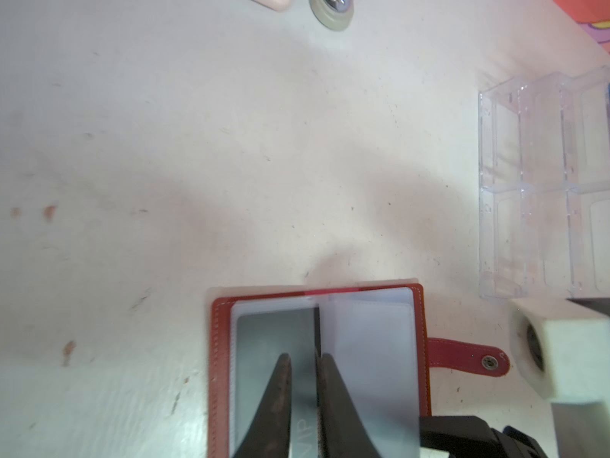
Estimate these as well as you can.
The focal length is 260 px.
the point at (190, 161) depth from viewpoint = 15.2 cm
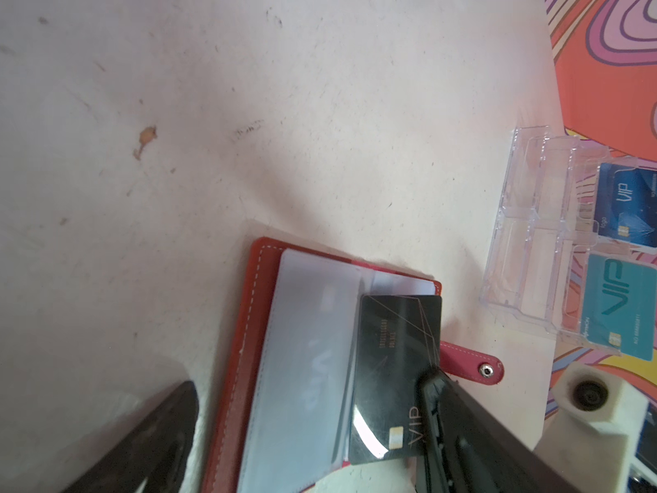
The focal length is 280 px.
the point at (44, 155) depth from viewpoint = 6.7 cm
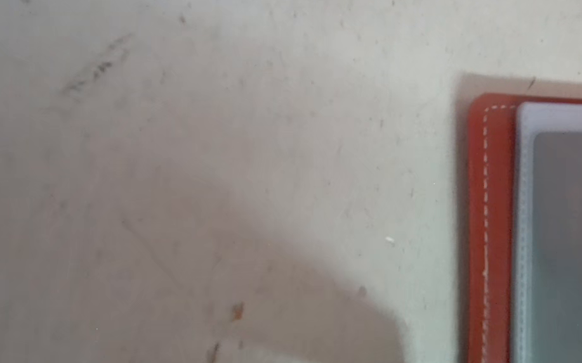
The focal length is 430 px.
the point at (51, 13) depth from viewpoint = 8.1 cm
